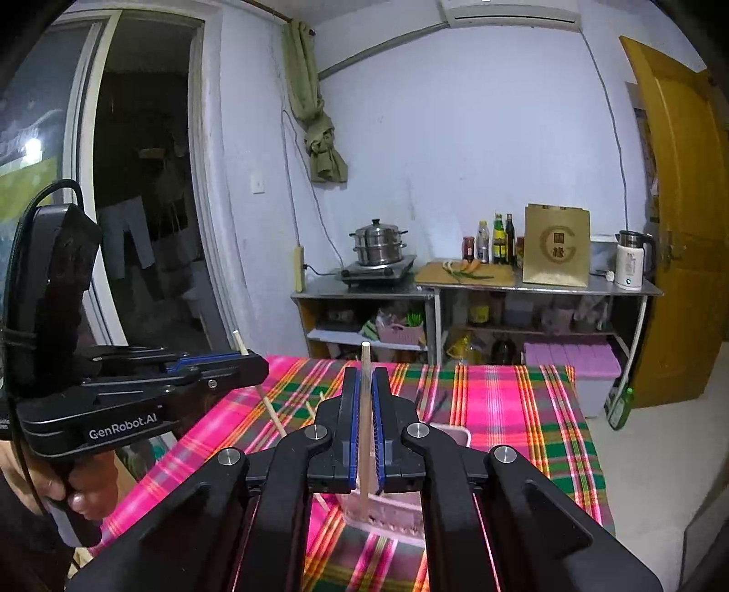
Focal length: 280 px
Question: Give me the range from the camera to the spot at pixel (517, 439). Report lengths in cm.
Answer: ~37.8 centimetres.

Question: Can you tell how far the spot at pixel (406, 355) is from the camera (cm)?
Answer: ~153.5 centimetres.

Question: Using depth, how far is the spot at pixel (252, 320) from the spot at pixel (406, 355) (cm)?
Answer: ~83.7 centimetres.

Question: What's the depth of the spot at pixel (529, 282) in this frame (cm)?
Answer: ~100.4 centimetres.

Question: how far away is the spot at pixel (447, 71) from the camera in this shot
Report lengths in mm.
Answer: ~1095 millimetres.

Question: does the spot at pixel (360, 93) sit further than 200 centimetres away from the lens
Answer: No.

